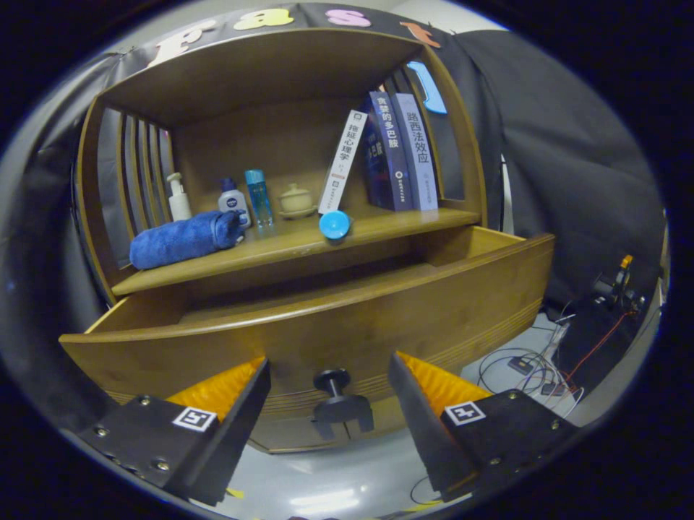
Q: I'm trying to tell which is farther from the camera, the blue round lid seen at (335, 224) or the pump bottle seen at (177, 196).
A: pump bottle
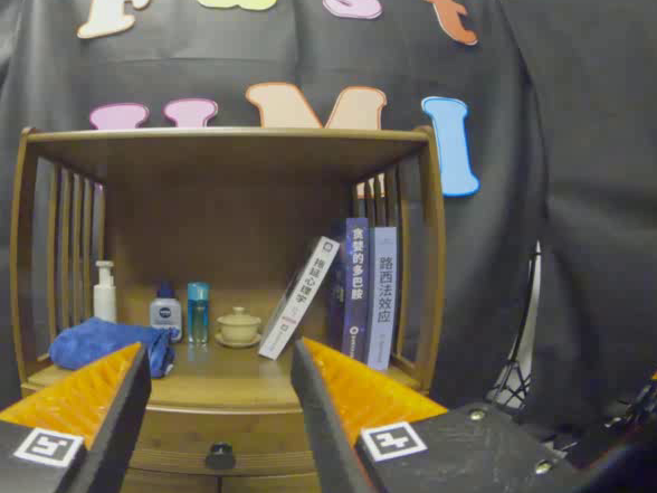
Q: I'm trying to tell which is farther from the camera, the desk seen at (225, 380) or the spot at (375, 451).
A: desk seen at (225, 380)
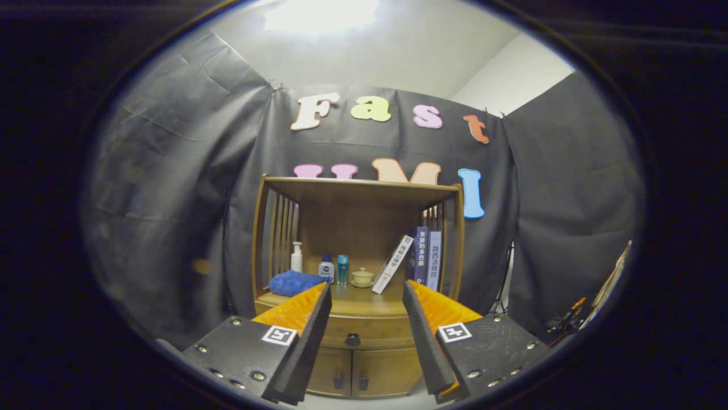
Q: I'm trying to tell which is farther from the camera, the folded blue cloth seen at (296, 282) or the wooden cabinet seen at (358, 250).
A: wooden cabinet
